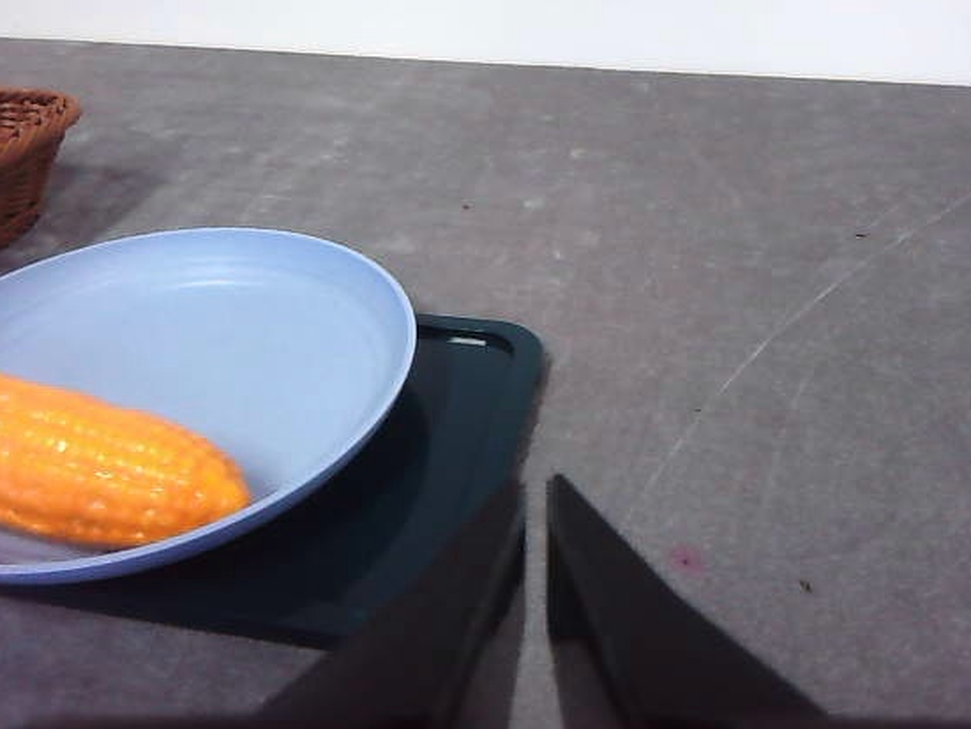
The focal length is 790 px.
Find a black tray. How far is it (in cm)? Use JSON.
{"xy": [302, 579], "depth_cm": 24.4}
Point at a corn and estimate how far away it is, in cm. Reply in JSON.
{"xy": [64, 465], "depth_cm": 22.9}
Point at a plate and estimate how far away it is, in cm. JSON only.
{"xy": [263, 338], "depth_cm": 34.6}
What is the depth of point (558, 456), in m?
0.29
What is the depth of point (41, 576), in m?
0.21
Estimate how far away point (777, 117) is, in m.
0.59
